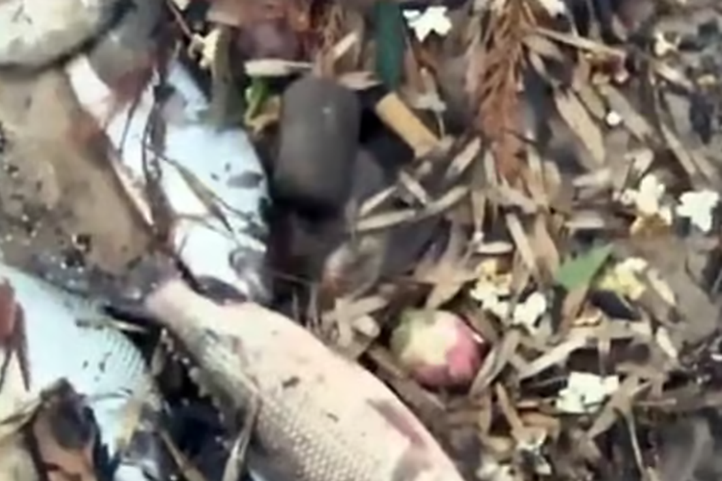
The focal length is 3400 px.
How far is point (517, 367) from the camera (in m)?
1.811
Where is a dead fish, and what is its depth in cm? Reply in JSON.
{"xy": [311, 414], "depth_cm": 179.6}
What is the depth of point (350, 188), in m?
1.817
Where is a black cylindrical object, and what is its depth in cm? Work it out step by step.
Location: (316, 146)
Edge pixels: (310, 216), (322, 78)
Size in the image = √((322 − 310)² + (216 − 78)²) = 139 px
Actual size ≈ 7.4 cm
Depth = focal length × actual size / size in the image = 3400 × 7.4 / 139 = 181.0 cm
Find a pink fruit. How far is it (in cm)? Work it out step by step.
Location: (437, 348)
Edge pixels: (397, 326), (476, 369)
Size in the image = √((476 − 397)² + (369 − 326)²) = 90 px
Actual size ≈ 4.8 cm
Depth = focal length × actual size / size in the image = 3400 × 4.8 / 90 = 181.3 cm
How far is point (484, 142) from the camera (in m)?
1.829
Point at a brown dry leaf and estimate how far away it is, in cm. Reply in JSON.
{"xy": [71, 469], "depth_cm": 178.7}
